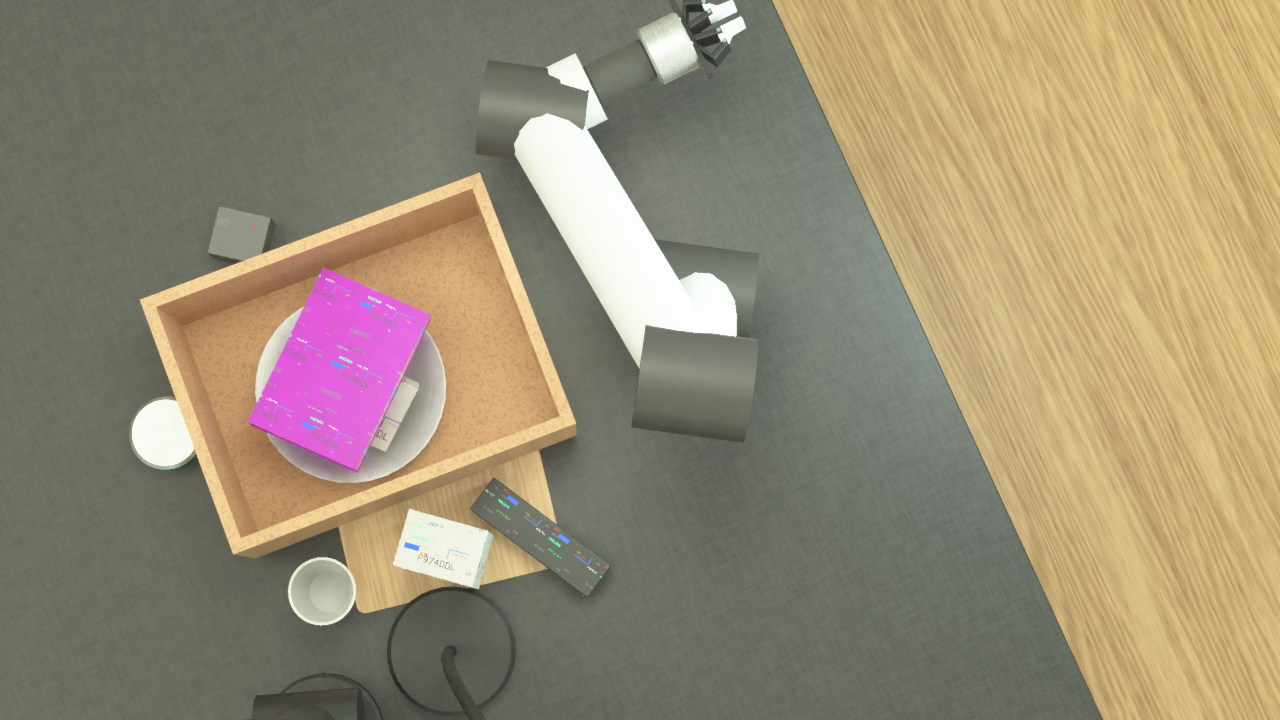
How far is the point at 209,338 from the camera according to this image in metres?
2.668

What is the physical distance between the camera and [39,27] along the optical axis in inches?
106.60

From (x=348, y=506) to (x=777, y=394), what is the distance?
1.750ft

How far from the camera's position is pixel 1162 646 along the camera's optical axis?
3566 millimetres

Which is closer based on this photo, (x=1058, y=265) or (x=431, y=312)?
(x=431, y=312)

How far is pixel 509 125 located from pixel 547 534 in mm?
484

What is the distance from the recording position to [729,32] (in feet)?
8.130

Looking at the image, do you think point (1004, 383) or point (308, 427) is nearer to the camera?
point (308, 427)

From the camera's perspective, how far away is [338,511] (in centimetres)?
248.3

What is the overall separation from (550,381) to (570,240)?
18.9 centimetres

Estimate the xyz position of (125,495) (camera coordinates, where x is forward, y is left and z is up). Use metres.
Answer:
(2.648, 0.600, -0.158)

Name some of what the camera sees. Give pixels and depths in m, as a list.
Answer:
- book [340,370]: 2.552 m
- can [161,435]: 2.622 m

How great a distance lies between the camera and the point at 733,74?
2.723 m

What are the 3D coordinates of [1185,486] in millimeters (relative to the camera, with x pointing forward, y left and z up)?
(3595, -863, -200)

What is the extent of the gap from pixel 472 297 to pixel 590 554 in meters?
0.336

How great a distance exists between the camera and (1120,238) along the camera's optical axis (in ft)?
11.933

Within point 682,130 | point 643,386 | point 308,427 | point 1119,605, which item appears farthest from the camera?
point 1119,605

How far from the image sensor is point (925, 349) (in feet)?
8.830
